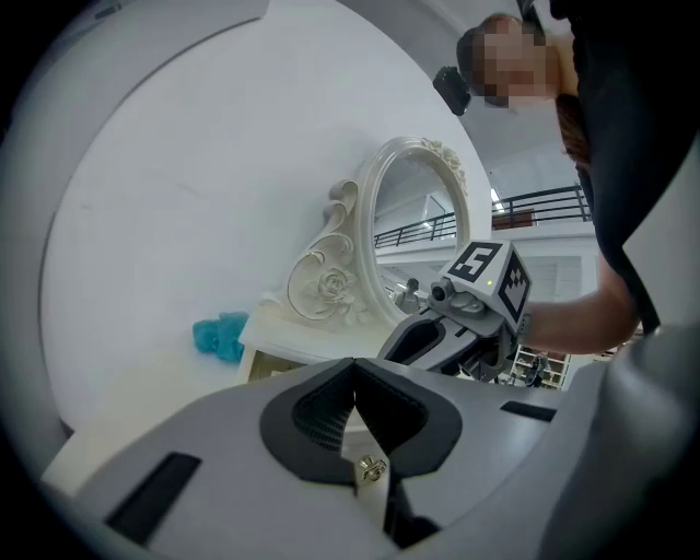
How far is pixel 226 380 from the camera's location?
21.2 cm

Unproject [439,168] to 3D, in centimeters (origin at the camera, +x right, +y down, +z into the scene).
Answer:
(34.3, -43.6, 53.4)

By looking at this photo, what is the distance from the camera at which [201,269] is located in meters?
0.250

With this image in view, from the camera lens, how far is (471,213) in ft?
1.948

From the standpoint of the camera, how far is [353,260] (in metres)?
0.354

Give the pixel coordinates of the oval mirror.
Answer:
[415,235]

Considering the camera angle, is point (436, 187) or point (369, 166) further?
point (436, 187)

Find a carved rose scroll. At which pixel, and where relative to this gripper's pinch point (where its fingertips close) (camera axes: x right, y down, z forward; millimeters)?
[319, 287], offset (-69, -39, 200)

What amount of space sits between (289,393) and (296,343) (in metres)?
0.161

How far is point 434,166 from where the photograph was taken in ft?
1.740

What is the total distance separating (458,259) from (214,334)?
14.90 inches

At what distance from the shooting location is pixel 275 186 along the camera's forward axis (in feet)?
1.021

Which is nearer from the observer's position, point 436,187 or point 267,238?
point 267,238

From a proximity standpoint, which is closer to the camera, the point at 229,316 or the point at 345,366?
the point at 345,366

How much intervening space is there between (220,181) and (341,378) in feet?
1.337

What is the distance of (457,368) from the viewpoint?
13.8 centimetres

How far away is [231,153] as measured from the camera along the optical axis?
0.257m

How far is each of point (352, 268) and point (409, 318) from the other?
0.183 meters

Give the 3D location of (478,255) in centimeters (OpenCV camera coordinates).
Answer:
(13.5, -2.6, 15.1)
